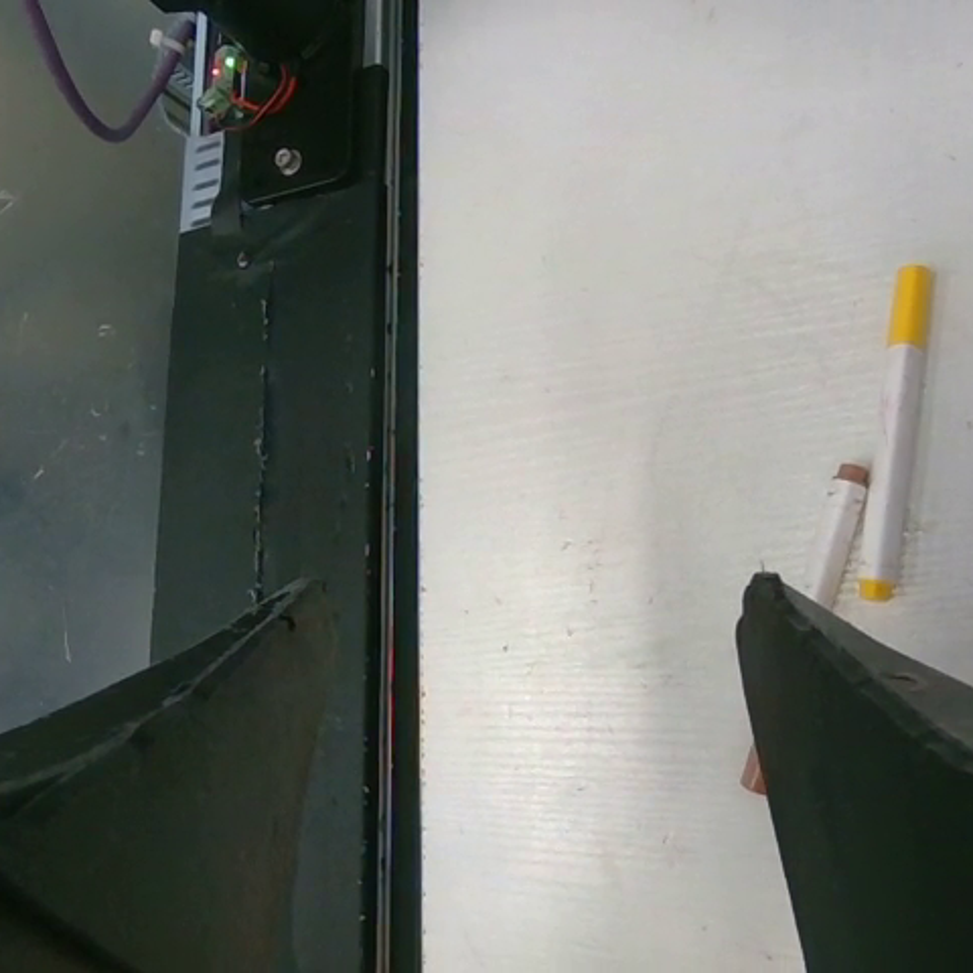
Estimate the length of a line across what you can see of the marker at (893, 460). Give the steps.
Physical size ≈ 12.2 cm
Endpoints: (877, 601), (917, 267)
Size in pixels = sqrt((917 - 877)^2 + (601 - 267)^2) = 336 px
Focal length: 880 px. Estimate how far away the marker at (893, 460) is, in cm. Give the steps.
Distance = focal length * physical size / size in pixels = 880 * 12.2 / 336 = 32.0 cm
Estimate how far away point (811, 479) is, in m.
0.33
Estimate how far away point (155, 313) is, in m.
0.48
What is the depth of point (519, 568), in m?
0.37
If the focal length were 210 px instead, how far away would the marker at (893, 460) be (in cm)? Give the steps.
Distance = focal length * physical size / size in pixels = 210 * 12.2 / 336 = 7.6 cm
